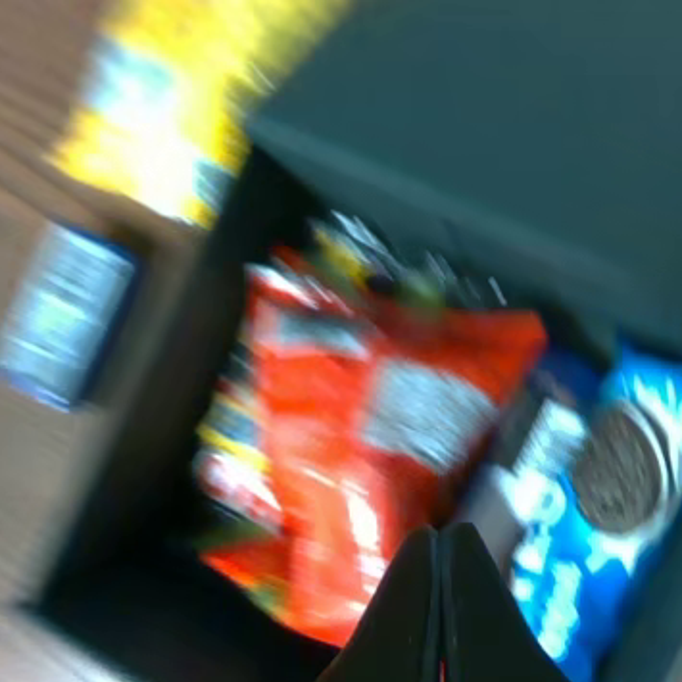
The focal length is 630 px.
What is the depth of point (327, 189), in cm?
22.7
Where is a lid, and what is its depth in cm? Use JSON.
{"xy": [619, 145], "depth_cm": 20.1}
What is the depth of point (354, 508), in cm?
20.6
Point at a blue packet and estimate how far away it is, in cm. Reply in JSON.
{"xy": [584, 556], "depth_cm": 21.5}
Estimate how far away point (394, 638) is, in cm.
6.4
